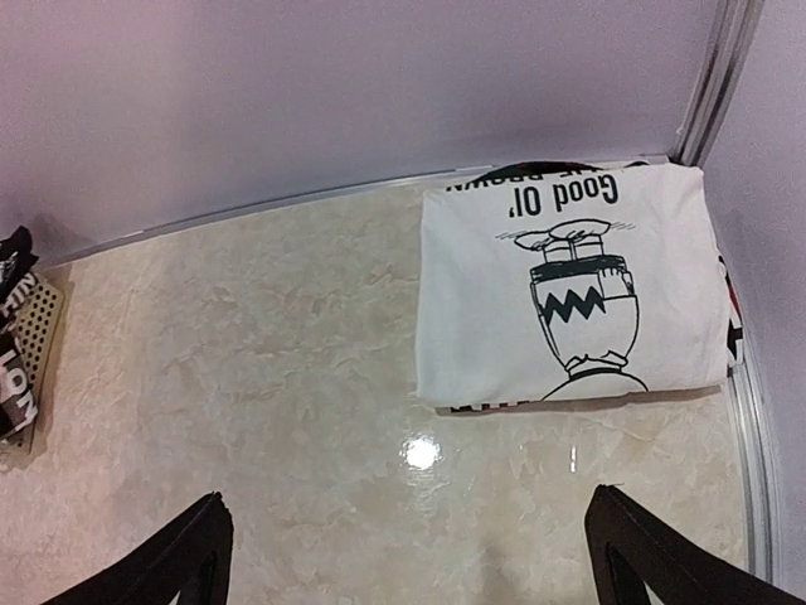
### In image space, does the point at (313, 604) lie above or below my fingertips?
Below

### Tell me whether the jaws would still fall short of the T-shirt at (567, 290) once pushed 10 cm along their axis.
Yes

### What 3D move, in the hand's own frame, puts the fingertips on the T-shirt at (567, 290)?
12.3 cm right; 3.6 cm down; 22.3 cm forward

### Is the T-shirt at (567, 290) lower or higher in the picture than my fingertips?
Higher

